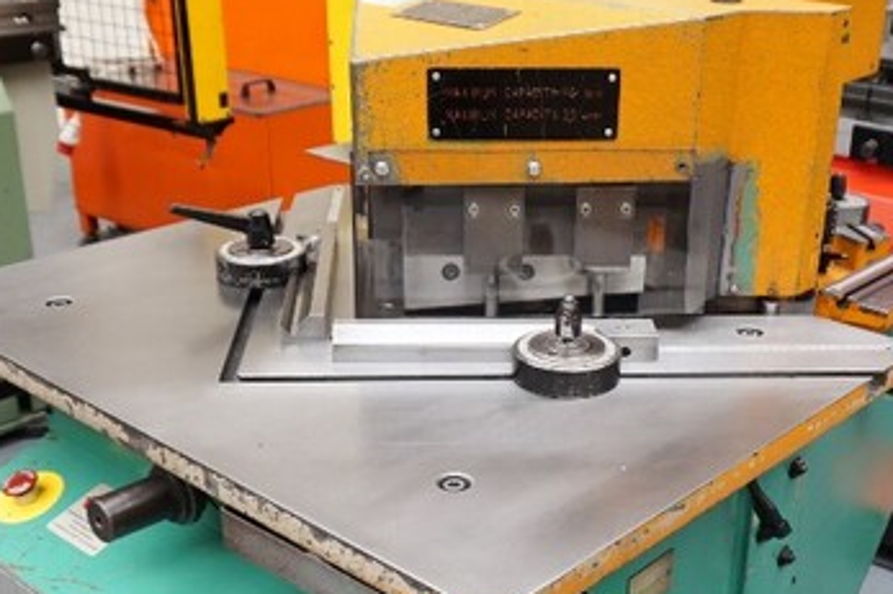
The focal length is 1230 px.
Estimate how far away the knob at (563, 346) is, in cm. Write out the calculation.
Edge pixels: (511, 352), (622, 352)
Actual span ≈ 10.1 cm
Span in the image = 622 - 511 = 111 px
Depth = focal length × actual span / span in the image = 1230 × 10.1 / 111 = 111.9 cm
